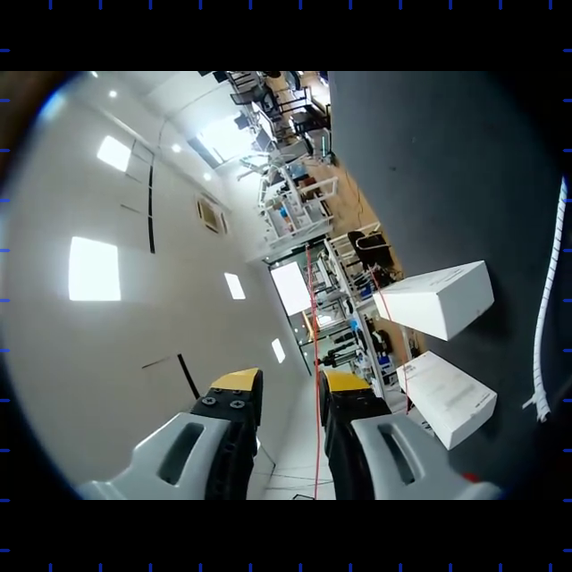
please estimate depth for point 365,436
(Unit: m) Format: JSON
{"result_m": 0.05}
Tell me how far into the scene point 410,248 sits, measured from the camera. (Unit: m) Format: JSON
{"result_m": 0.35}
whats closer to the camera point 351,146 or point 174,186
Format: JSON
{"result": "point 351,146"}
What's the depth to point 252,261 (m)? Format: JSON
{"result_m": 5.11}
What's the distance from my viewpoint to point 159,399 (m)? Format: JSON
{"result_m": 1.20}
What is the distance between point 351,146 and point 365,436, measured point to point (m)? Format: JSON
{"result_m": 0.54}
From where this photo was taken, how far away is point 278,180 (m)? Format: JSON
{"result_m": 4.83}
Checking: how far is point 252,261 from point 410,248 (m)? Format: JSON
{"result_m": 4.99}
